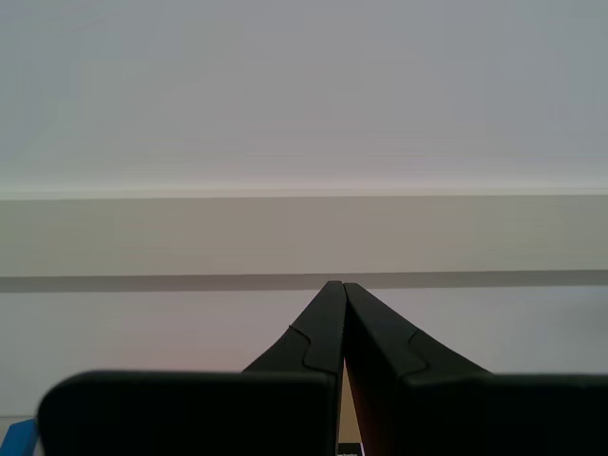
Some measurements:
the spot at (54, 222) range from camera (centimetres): 36.6
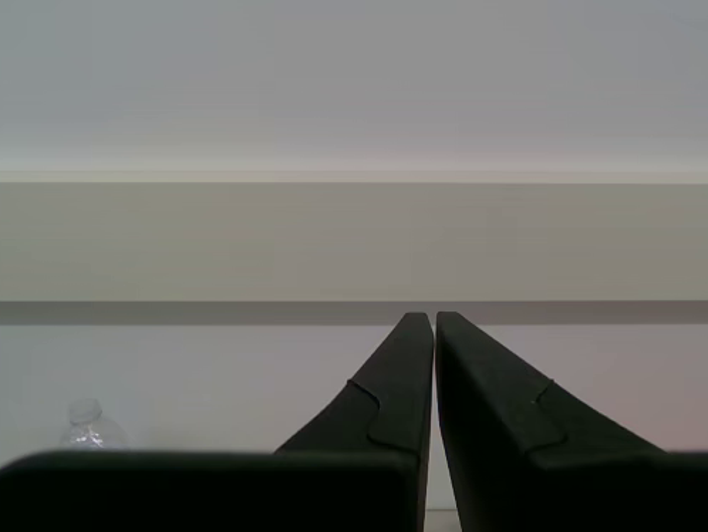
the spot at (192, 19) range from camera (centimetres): 41.5
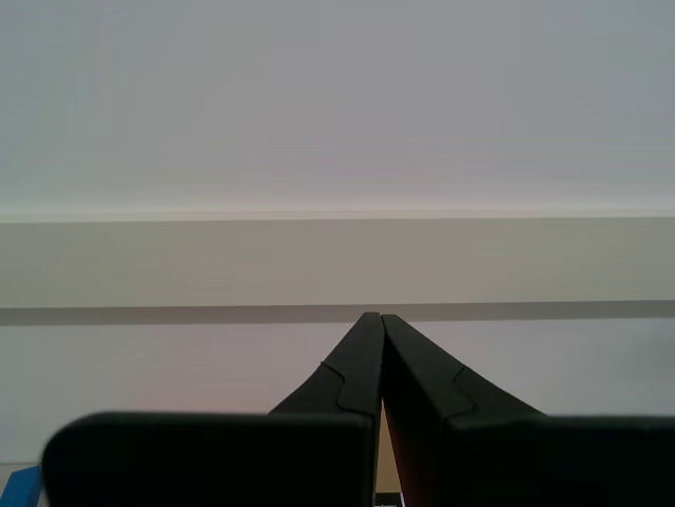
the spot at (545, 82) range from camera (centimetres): 38.9
